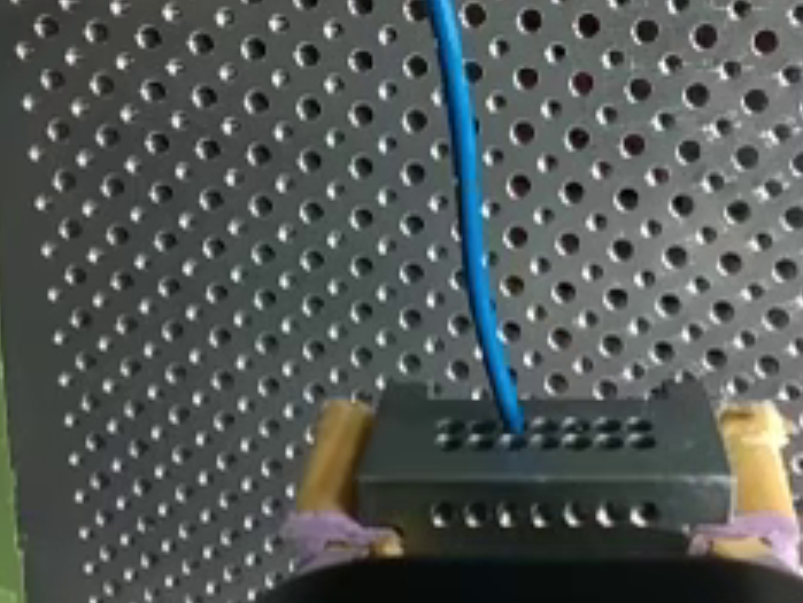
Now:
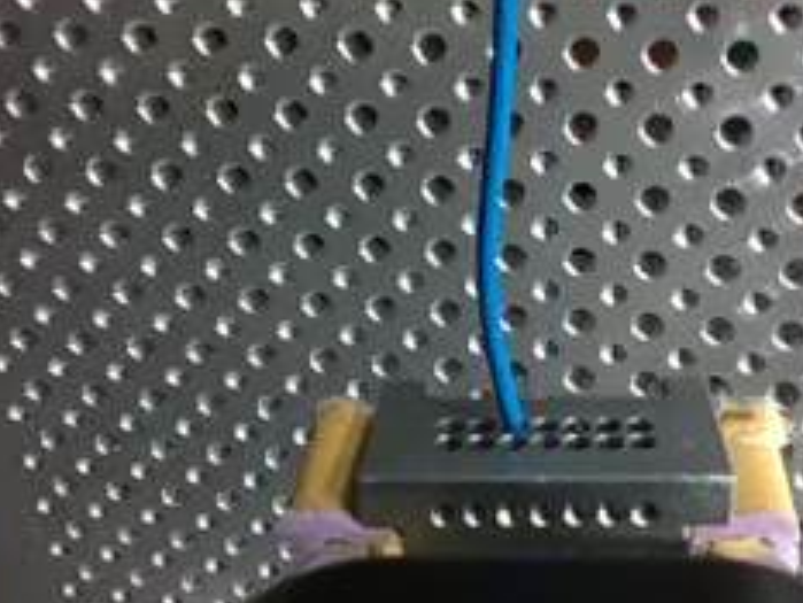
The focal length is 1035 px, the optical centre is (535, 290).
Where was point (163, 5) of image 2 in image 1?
[235, 229]
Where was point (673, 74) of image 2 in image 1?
[574, 305]
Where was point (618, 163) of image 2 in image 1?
[535, 357]
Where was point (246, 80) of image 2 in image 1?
[285, 282]
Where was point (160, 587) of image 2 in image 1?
out of view
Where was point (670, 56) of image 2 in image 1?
[572, 293]
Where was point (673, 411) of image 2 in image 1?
on the gripper
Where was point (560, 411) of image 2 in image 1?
on the gripper
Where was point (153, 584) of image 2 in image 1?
out of view
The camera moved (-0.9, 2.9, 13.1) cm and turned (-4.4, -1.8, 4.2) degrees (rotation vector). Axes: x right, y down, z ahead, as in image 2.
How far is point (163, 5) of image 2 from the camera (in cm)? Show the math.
In image 1: (235, 229)
Lens distortion: small
Corrected for the turn = (235, 229) rotated by (4.4, 1.8, -4.2) degrees = (262, 171)
Parallax in y = 171 − 5 = 166 px
Pixels from centre = 171 − 290 = -119 px
Depth = (focal length × move down − pixels from centre × move ahead) / parallax = (1035 × 2.9 − (-119) × 13.1) / 166 = (3001.5 − (-1558.9)) / 166 = 4560.4 / 166 = 27.5 cm
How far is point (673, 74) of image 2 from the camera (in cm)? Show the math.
In image 1: (574, 305)
Lens distortion: small
Corrected for the turn = (574, 305) rotated by (4.4, 1.8, -4.2) degrees = (605, 221)
Parallax in y = 221 − 74 = 147 px
Pixels from centre = 221 − 290 = -69 px
Depth = (focal length × move down − pixels from centre × move ahead) / parallax = (1035 × 2.9 − (-69) × 13.1) / 147 = (3001.5 − (-903.9)) / 147 = 3905.4 / 147 = 26.6 cm
